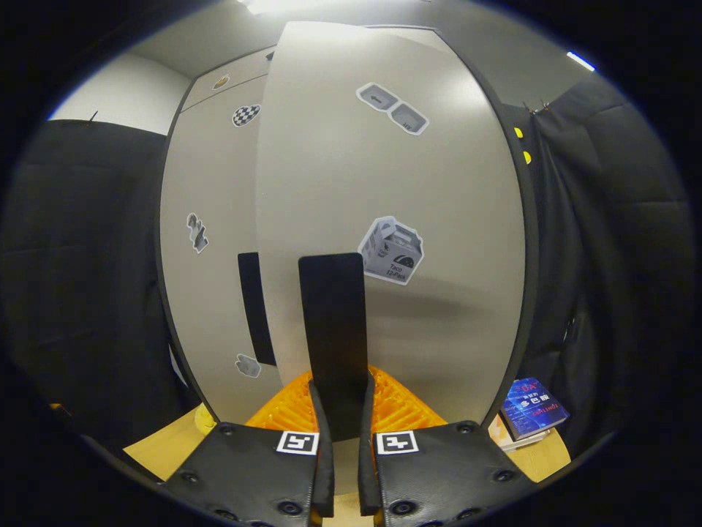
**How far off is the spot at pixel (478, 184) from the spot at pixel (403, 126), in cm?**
about 6.7 centimeters

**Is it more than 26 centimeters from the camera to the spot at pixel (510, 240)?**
no

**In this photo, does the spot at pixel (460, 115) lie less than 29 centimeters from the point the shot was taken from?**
yes

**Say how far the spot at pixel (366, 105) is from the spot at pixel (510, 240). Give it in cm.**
about 14.4 centimeters

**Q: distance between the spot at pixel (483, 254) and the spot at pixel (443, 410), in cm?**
about 14.3 centimeters

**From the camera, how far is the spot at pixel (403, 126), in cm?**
about 13.5 centimeters

